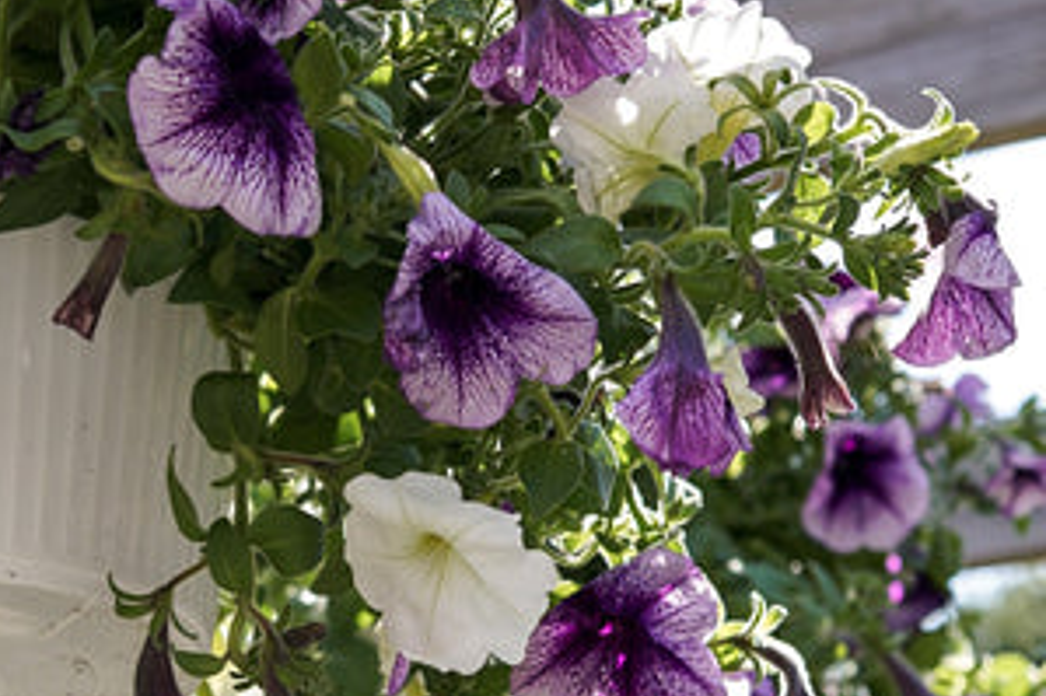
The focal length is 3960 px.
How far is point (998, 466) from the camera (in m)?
2.226
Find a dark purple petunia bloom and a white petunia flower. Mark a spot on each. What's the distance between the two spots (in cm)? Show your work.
Dark purple petunia bloom: pixel (225, 124), depth ≈ 114.3 cm
White petunia flower: pixel (669, 103), depth ≈ 125.3 cm
Offset in the image plane ≈ 13.8 cm
Depth offset = 125.3 − 114.3 = 11.0 cm
Straight-line distance = √(offset in the image plane² + depth offset²) = √(13.8² + 11.0²) = 17.6 cm
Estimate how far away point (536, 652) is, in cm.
120.9
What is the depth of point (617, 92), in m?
1.251
